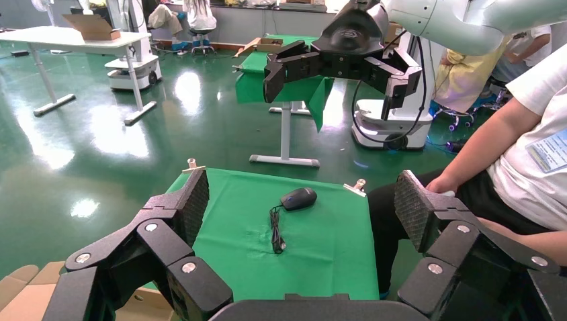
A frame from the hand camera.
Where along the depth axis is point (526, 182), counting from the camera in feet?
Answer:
approximately 2.1 feet
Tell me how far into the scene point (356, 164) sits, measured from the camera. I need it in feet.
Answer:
approximately 8.1 feet
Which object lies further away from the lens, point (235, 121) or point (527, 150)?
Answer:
point (235, 121)
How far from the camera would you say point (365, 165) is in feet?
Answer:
approximately 8.1 feet
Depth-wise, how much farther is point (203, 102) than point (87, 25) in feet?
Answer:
approximately 2.7 feet
